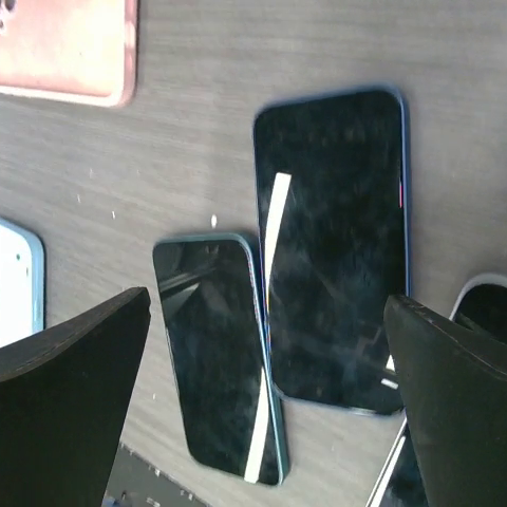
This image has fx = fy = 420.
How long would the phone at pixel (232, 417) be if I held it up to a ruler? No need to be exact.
The real-world length of the phone at pixel (232, 417) comes to approximately 6 in.
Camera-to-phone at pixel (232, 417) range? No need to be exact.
The distance between the camera and the phone at pixel (232, 417) comes out to 9 in.
